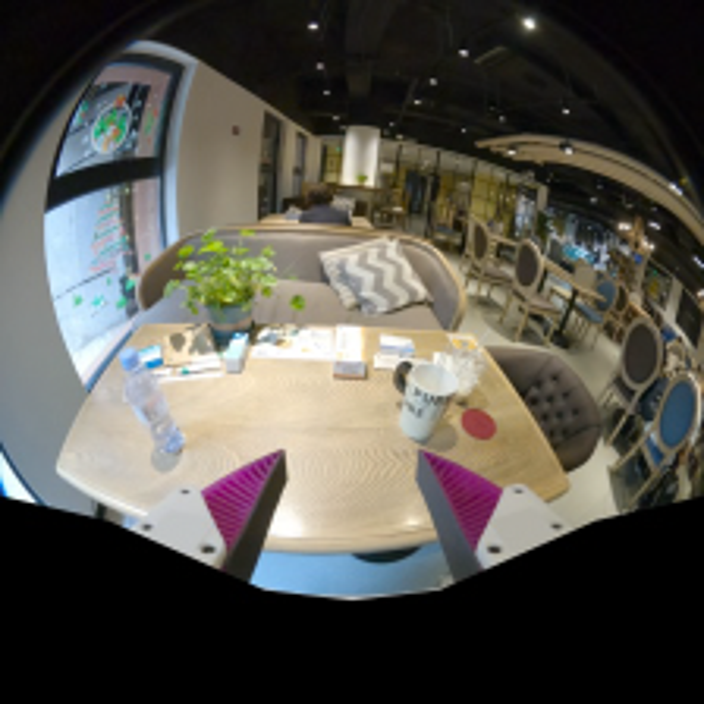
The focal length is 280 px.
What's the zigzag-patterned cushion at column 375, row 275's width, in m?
about 0.459 metres
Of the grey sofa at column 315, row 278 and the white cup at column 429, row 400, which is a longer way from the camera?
the grey sofa
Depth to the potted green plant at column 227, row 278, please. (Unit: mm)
about 596 millimetres
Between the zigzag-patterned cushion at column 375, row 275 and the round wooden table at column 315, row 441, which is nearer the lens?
the round wooden table
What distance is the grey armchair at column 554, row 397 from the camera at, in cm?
about 85.5 centimetres
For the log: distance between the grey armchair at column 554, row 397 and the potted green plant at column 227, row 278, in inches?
about 46.5 inches
